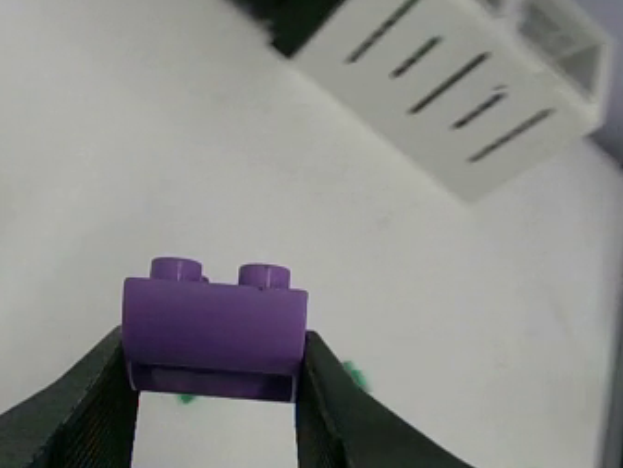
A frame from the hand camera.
Q1. If I'm looking through this camera, how far away is the purple lego near x=213, y=317? Roughly is fine. Reply in plain English.
A1. That's 12 centimeters.

Q2. Point x=265, y=41 from the purple lego near x=213, y=317, distance? Roughly is fine. Reply in plain English.
A2. ~46 centimeters

Q3. Am I right that point x=47, y=276 is closer to the camera than point x=490, y=89, or not?
A3. yep

